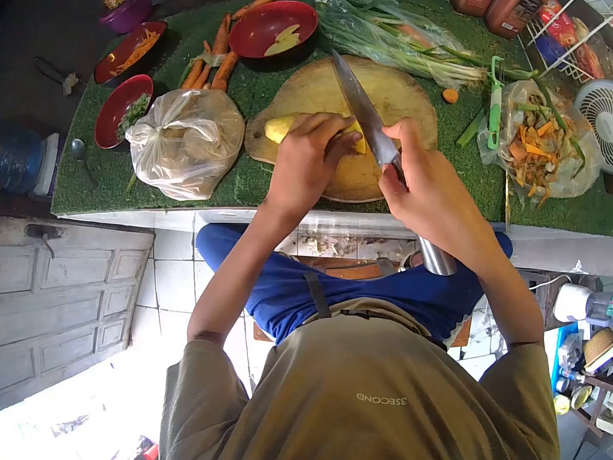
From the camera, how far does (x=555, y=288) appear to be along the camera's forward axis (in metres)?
0.760

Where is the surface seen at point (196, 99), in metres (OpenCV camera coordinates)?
(-0.158, -0.179, 0.315)

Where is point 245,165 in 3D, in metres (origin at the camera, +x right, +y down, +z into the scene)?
(-0.088, -0.092, 0.368)

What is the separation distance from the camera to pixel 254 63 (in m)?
0.395

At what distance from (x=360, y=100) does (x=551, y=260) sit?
3.402ft

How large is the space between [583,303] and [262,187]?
120.3 cm

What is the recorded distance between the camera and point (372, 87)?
1.124 ft

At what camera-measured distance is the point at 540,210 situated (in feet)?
1.046

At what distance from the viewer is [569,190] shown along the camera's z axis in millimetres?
273

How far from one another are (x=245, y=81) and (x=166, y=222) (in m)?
1.268

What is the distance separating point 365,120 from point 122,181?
415 millimetres

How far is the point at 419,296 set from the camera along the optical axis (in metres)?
0.533

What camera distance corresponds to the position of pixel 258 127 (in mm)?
355

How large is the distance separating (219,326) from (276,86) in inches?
14.36

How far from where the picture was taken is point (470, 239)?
202mm

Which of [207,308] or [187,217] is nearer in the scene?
[207,308]

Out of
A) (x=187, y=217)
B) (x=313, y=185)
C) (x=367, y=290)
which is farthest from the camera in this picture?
(x=187, y=217)

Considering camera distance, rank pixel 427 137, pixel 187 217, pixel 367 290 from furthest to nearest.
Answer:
pixel 187 217 > pixel 367 290 > pixel 427 137

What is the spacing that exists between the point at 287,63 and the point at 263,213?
0.266 m

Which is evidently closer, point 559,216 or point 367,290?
point 559,216

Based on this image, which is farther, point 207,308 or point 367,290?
point 367,290

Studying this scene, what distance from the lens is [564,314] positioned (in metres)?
0.684

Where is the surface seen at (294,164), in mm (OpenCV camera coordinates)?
(-14, -70, 283)
